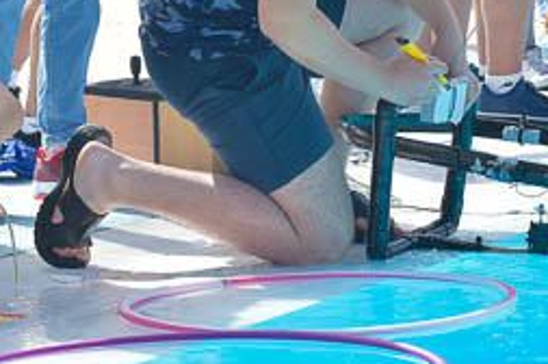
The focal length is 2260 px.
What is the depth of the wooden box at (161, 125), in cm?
615.6
